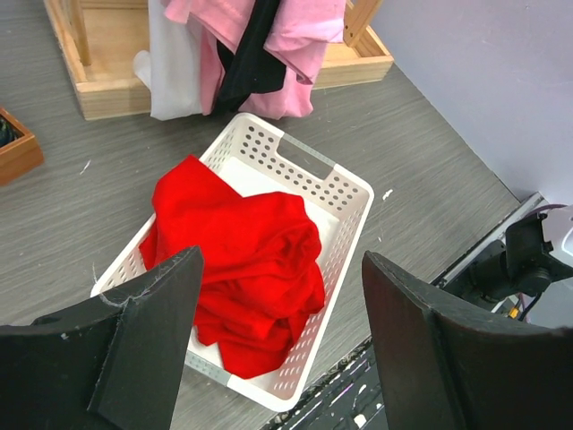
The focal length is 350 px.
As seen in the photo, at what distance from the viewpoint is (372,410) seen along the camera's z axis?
41.3cm

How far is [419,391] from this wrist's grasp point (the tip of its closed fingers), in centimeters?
7.7

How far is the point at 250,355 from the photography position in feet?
1.26

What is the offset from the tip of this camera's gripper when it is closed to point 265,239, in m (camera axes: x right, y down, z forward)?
(-0.018, 0.005, 0.185)

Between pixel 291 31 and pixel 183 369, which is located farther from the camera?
pixel 183 369

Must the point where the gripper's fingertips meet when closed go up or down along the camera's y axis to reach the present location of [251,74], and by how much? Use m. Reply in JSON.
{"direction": "up", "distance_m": 0.147}

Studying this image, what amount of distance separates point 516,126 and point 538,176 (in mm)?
114

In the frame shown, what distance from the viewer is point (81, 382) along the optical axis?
63 mm

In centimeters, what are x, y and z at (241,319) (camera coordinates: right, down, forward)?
(-4.6, 10.4, 35.7)

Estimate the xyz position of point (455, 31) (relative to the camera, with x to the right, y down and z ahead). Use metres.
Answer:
(0.352, -0.386, 0.726)

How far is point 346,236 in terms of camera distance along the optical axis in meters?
0.45

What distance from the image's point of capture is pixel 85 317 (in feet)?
0.24

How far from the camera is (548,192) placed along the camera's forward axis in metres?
0.71

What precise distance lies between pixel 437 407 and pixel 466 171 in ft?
2.30

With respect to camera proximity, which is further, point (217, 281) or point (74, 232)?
point (74, 232)

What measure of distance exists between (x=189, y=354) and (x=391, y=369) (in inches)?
9.29

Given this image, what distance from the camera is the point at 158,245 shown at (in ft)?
1.05

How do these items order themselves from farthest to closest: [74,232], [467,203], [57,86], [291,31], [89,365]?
[467,203], [57,86], [74,232], [291,31], [89,365]

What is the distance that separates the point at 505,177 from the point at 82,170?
2.655 feet

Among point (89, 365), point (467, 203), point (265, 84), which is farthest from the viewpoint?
point (467, 203)

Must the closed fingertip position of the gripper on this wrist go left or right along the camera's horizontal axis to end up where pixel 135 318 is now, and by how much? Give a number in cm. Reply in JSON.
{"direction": "left", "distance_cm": 3.4}

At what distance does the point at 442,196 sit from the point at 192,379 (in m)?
0.51

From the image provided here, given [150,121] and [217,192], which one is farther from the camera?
[150,121]

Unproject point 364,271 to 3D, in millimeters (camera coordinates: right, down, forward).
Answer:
(32, 23, 144)

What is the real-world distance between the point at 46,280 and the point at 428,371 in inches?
16.07

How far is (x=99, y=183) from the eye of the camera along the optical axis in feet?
1.43

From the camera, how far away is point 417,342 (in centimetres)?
8.8
